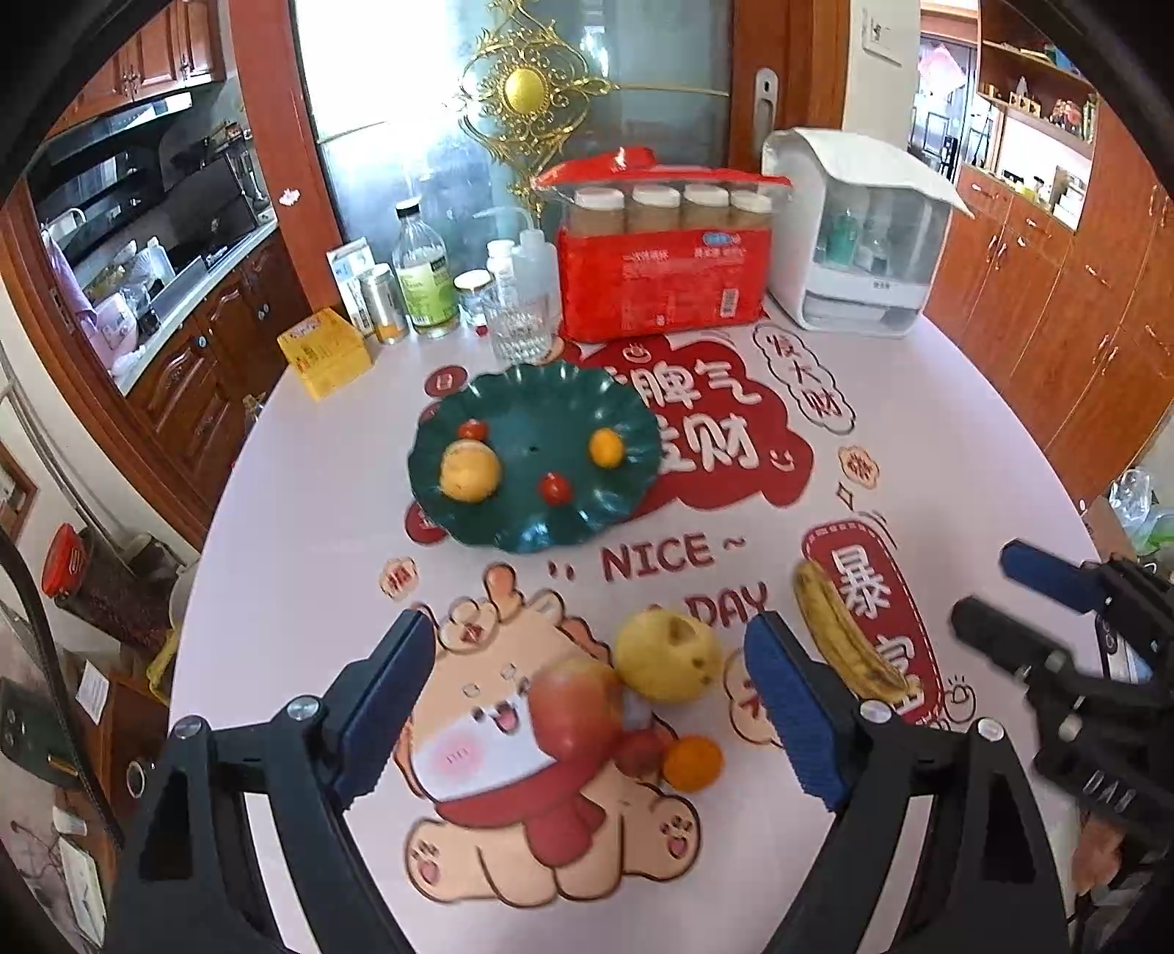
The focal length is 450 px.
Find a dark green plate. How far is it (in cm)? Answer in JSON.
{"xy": [514, 540], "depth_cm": 35.9}
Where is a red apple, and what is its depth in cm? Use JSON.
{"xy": [577, 705], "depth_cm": 24.2}
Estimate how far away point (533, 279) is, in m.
0.538
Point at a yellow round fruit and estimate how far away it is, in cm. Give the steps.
Pixel: (470, 475)
Edge pixels: (467, 503), (474, 439)
Apparent span = √((474 − 467)² + (503 − 439)²) = 64 px
Actual span ≈ 5.5 cm
Depth = focal length × actual span ÷ apparent span = 450 × 5.5 ÷ 64 = 38.7 cm
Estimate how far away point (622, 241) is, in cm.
43.4
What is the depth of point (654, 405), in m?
0.479
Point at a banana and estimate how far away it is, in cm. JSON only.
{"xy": [844, 639], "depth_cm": 27.8}
